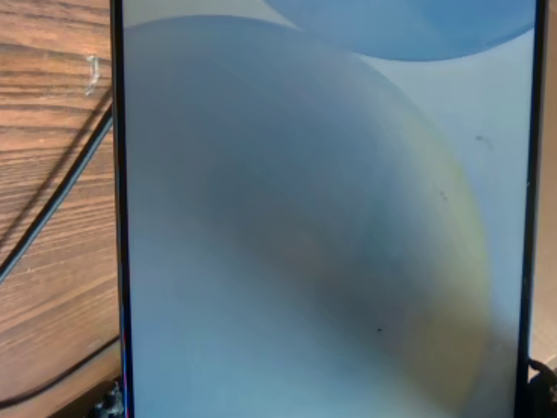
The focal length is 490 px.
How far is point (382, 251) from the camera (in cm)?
8.2
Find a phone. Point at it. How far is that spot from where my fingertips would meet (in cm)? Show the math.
Where the fingertips would meet: pixel (301, 407), depth ≈ 9.5 cm
Phone: pixel (329, 80), depth ≈ 7.5 cm
Forward = object depth - fingertip depth = 7.5 - 9.5 = -2.0 cm
Right of the fingertips ≈ 0.5 cm
Down from the fingertips ≈ -5.7 cm
Total distance = √(forward² + right² + down²) = √((-2.0)² + 0.5² + (-5.7)²) = 6.1 cm
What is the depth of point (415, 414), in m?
0.088
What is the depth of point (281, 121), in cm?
7.6
